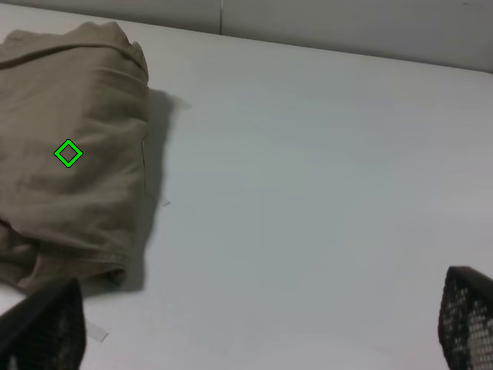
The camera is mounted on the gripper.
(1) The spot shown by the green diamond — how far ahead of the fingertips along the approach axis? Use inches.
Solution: Still 10.5 inches.
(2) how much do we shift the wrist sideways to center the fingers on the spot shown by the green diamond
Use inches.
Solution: It comes to 5.5 inches to the left.
